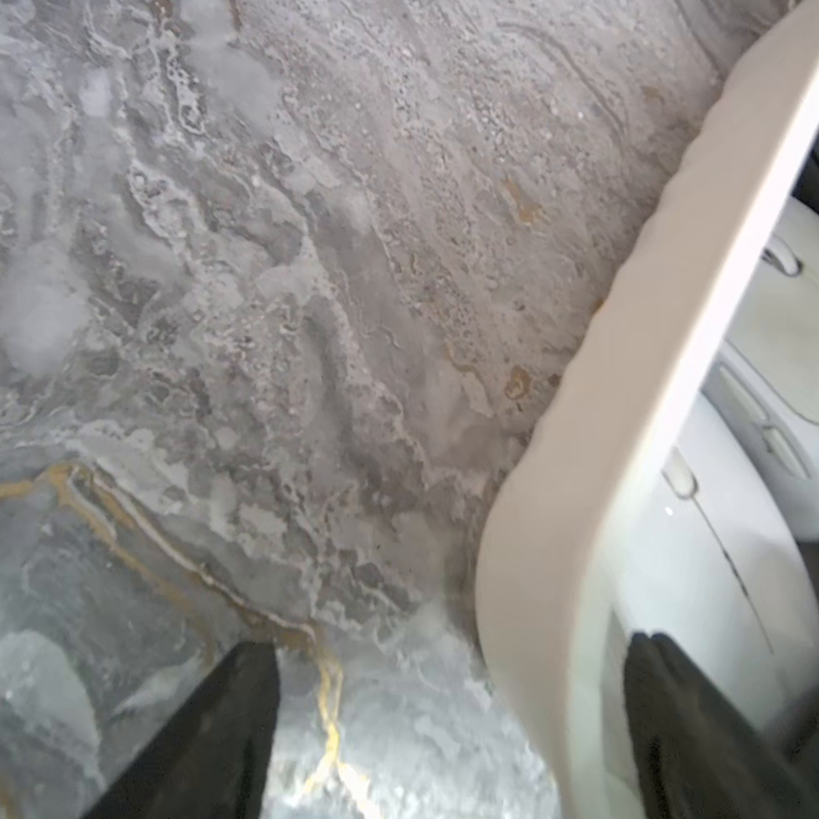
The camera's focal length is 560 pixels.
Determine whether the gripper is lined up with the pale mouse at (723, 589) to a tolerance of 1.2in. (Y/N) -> N.
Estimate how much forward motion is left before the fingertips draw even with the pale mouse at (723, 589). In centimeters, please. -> 2.8
